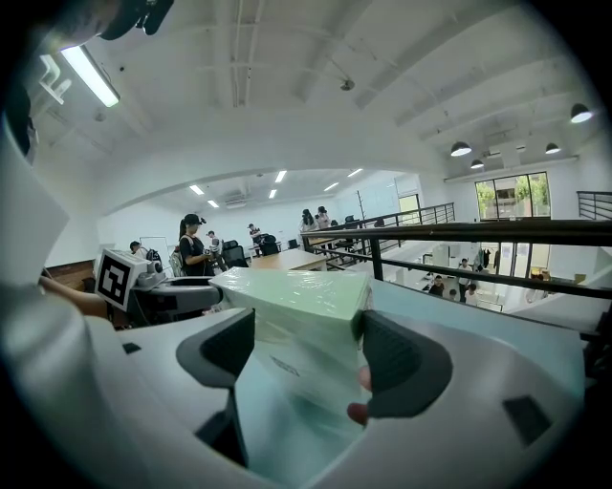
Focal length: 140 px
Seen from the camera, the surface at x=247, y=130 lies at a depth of 6.3 ft.
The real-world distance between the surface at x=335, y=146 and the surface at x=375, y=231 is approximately 8.1 ft.
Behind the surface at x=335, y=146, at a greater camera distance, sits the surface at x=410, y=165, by 3.0 ft.
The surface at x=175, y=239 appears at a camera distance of 13.5 ft.
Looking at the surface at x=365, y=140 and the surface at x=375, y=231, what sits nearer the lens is the surface at x=375, y=231.
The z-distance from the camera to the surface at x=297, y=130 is 7.4 ft.
